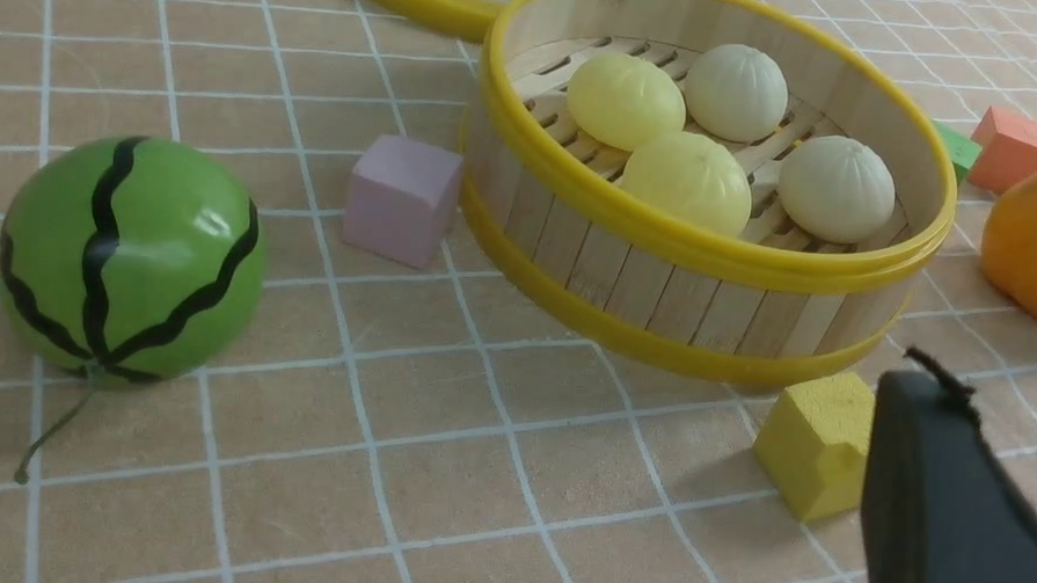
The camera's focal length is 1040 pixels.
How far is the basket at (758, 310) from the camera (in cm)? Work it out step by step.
Physical span ≈ 19.7 cm
Opposite edges: (480, 66), (909, 293)
Apparent span = √((909 − 480)² + (293 − 66)²) = 485 px
Distance = focal length × physical span / apparent span = 1040 × 19.7 / 485 = 42.2 cm
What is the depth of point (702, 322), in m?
0.40
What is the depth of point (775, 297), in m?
0.39
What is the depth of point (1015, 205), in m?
0.50
